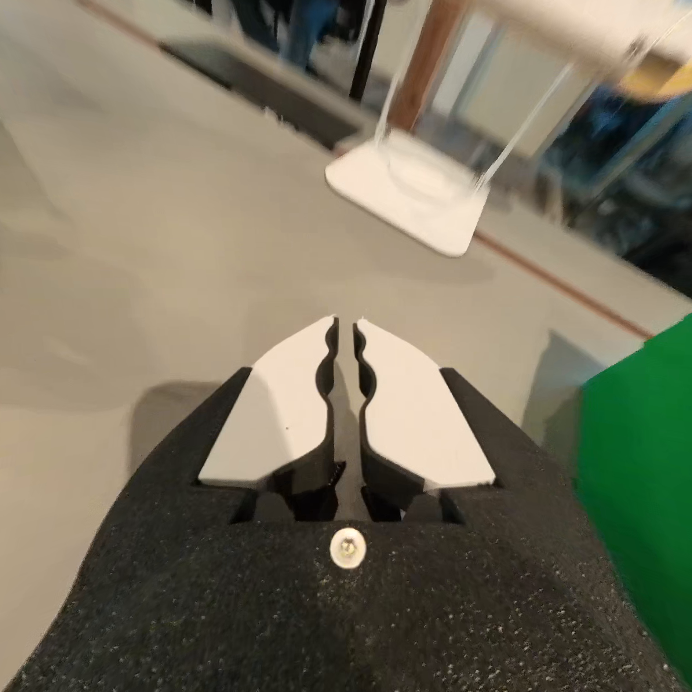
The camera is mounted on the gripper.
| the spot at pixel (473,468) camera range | 65mm |
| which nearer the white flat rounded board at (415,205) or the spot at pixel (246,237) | The spot at pixel (246,237) |
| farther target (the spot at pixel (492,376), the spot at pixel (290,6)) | The spot at pixel (290,6) |
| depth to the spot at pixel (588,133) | 2977mm |
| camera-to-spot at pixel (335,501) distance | 146mm |
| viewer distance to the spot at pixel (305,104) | 390mm |
